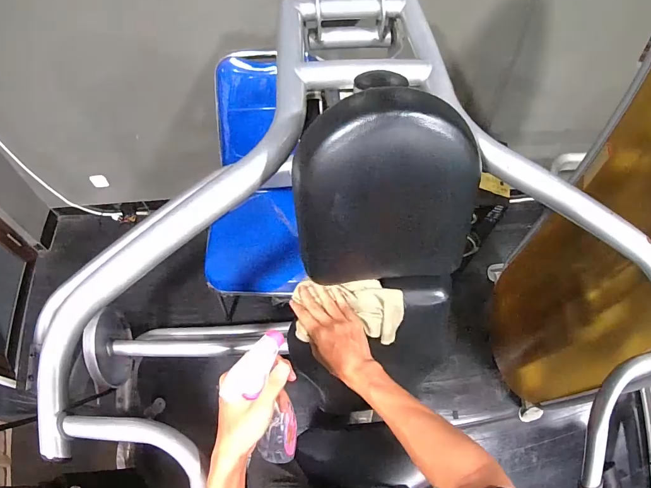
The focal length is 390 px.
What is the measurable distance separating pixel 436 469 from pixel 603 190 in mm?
815

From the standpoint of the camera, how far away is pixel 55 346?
43.2cm

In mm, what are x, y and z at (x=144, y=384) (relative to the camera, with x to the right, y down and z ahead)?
(-689, 553, 1305)

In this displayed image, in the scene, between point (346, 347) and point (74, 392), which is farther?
point (74, 392)

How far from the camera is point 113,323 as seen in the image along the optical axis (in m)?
1.08

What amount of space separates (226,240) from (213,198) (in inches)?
22.61

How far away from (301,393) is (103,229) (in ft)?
4.03

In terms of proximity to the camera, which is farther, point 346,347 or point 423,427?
point 346,347

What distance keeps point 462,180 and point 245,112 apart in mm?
887

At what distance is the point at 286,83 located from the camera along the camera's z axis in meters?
0.57

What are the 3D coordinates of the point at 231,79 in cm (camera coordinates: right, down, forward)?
(-28.0, -48.8, 105.8)

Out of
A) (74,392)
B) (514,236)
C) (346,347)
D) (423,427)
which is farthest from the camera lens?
(514,236)

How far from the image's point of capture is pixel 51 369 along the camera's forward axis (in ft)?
1.40

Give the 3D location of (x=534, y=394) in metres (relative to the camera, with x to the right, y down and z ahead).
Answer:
(0.789, 0.584, 1.236)

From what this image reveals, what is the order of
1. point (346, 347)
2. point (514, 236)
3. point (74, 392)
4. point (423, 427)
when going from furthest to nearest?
point (514, 236) → point (74, 392) → point (346, 347) → point (423, 427)

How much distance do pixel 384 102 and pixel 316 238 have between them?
0.19 m

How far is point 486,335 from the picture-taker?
1.43 m

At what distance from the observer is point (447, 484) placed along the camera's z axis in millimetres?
378

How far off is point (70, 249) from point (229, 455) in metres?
1.77

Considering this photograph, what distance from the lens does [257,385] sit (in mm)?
373

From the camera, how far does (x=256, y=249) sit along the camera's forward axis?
3.477ft

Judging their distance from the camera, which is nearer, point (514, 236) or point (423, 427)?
point (423, 427)

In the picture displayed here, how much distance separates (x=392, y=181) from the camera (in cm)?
44.2
